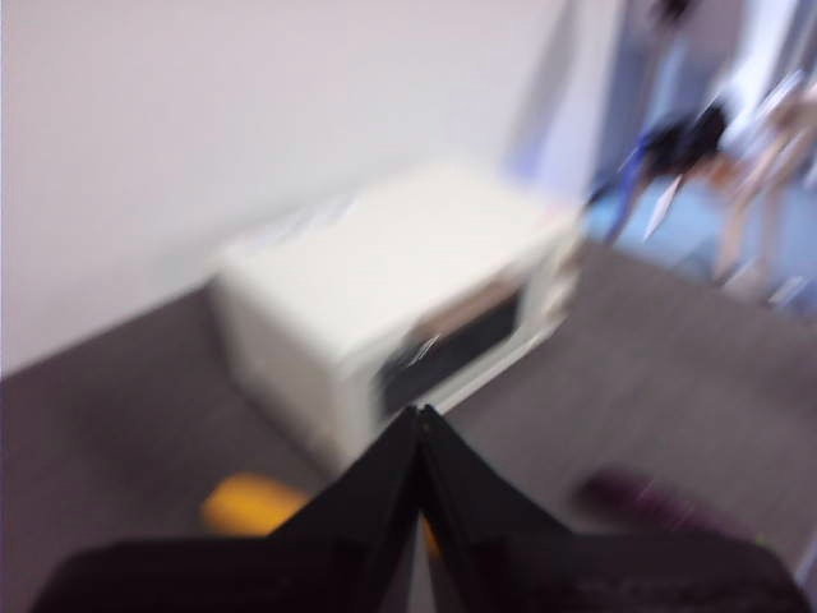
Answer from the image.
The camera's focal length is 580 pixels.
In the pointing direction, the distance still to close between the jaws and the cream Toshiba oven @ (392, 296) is 39 centimeters.
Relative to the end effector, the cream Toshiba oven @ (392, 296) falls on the left.
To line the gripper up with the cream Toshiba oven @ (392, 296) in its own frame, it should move 2 centimeters to the left and 10 centimeters down.
